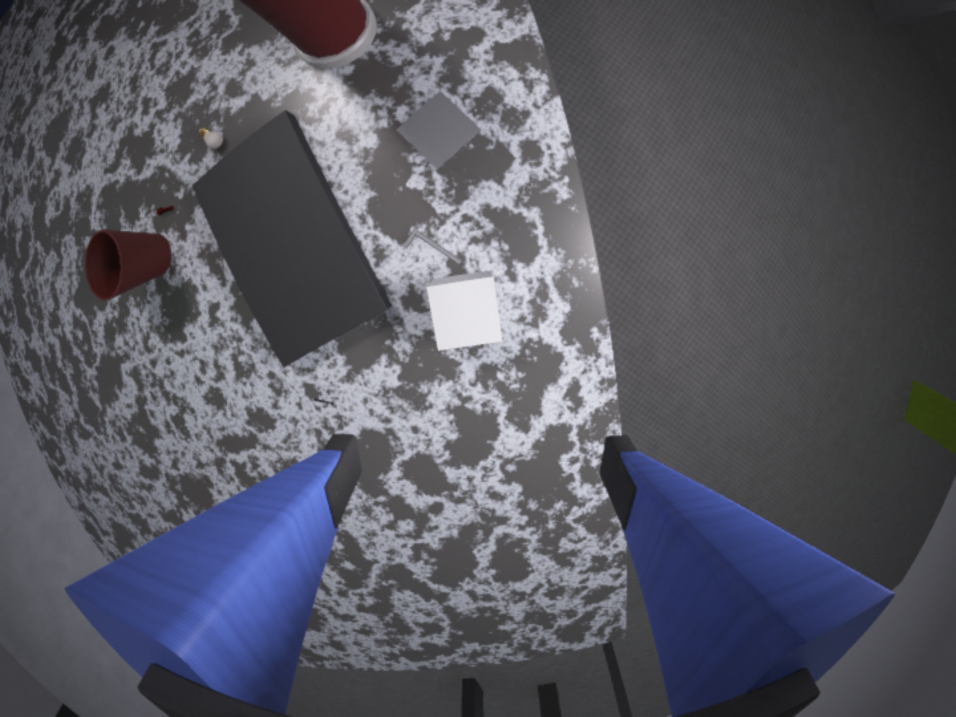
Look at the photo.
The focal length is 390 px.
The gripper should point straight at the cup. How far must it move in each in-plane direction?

Left: 36.9 cm, up: 6.7 cm

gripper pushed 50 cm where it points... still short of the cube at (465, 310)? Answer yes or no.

No

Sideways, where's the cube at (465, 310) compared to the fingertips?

Left: 1.4 cm

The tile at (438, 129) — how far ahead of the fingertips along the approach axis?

~29.6 cm

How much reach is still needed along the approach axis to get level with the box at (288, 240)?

~27.3 cm

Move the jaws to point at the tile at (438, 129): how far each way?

Left: 4.1 cm, up: 16.1 cm

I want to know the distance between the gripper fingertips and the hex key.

~30.2 cm

